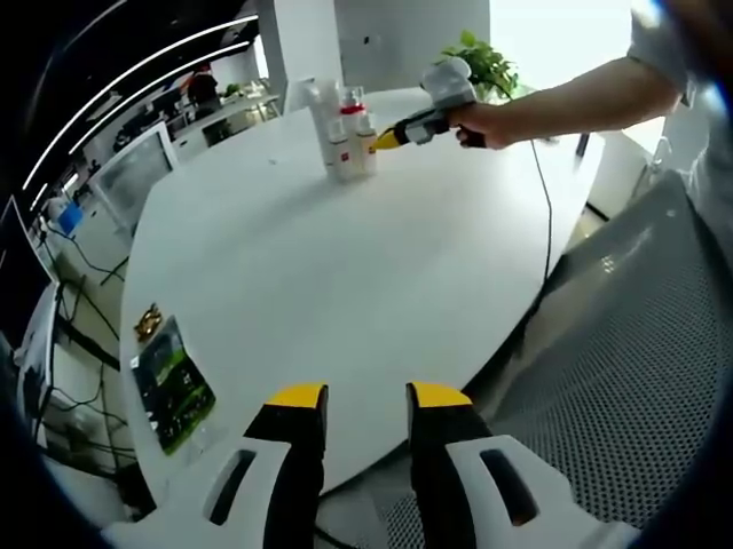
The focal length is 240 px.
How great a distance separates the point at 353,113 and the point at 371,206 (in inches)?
6.43

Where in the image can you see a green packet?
(173, 387)

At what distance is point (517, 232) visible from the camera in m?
0.30

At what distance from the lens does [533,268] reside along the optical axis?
0.843 feet

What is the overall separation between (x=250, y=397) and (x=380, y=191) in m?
0.34

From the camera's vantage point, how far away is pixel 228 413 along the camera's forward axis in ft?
0.58

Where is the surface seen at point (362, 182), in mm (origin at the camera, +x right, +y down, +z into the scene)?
(-15, -157, 397)

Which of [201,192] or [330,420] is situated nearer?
[330,420]

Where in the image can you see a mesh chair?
(643,344)

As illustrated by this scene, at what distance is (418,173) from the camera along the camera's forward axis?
0.41 m

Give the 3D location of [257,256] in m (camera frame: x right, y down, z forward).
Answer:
(-0.155, -0.023, 0.304)

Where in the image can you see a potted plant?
(480, 63)

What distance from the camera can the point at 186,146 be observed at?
1454 millimetres

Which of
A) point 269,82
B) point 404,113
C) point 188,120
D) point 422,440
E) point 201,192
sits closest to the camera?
point 422,440

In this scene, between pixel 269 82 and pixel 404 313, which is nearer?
pixel 404 313

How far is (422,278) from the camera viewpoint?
0.859 ft

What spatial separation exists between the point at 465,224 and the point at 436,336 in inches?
6.75

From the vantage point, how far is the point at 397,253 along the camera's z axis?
287mm

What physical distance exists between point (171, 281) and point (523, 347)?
487mm

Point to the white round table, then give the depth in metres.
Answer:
[344,264], 0.282 metres

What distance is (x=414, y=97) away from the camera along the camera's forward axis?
941 millimetres
